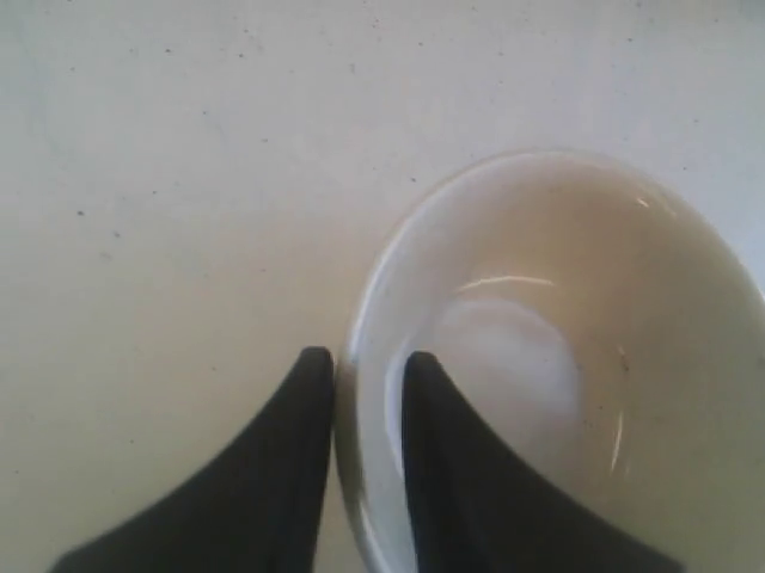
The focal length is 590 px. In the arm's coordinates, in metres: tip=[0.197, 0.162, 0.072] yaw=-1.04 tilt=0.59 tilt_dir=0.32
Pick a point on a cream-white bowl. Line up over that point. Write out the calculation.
Cream-white bowl: pixel (574, 336)
Going straight down, the gripper lands at: (344, 408)
Gap right in the picture ≈ 0.062 m
Gap up in the picture ≈ 0.021 m
Picture right, in the arm's axes = (cos(yaw), sin(yaw)) = (cos(-1.04), sin(-1.04)) = (0.506, -0.862)
Picture up, in the arm's axes = (-sin(yaw), cos(yaw)) = (0.862, 0.506)
Move = gap right × picture right + gap up × picture up = 0.062 × (0.506, -0.862) + 0.021 × (0.862, 0.506) = (0.049, -0.043) m
Target = tip + move = (0.197, 0.162) + (0.049, -0.043) = (0.246, 0.119) m
Distance to move = √(0.049² + (-0.043)²) = 0.065 m
Lined up before the move (within 0.02 m)? 0.065 ≥ 0.02, so no
